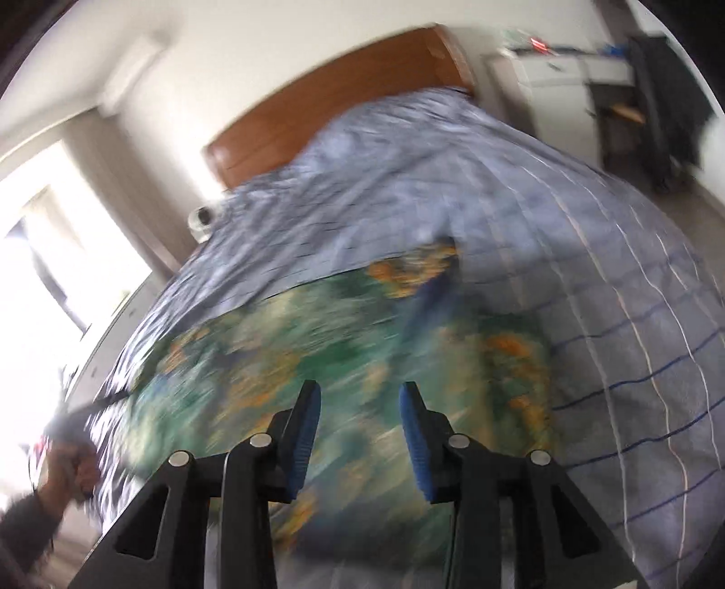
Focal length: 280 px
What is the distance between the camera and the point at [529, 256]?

Depth: 242 millimetres.

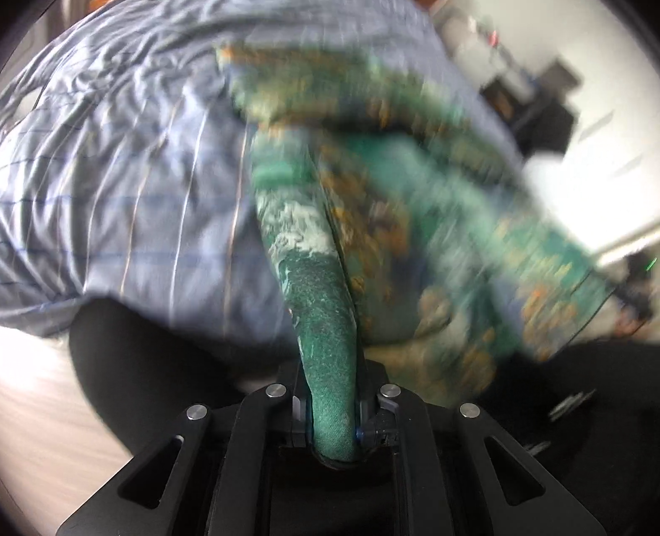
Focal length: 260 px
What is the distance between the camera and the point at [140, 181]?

Depth: 168 millimetres.

